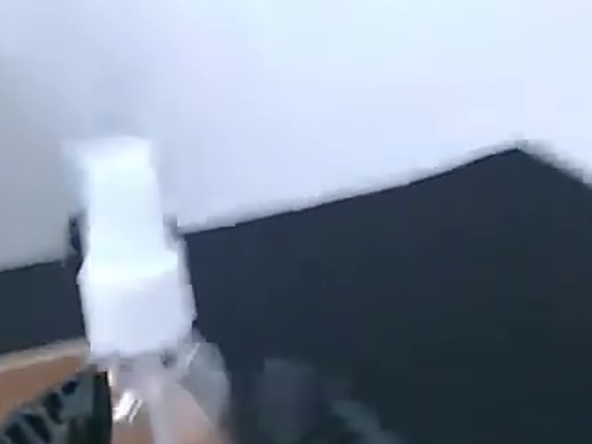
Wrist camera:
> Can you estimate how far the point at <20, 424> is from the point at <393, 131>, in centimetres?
66.6 centimetres
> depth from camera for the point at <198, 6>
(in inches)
39.6 inches
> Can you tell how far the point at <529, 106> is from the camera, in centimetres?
59.8 centimetres
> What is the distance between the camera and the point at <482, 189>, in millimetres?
467 millimetres
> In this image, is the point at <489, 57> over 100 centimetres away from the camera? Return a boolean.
false
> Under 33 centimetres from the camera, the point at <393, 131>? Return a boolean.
false
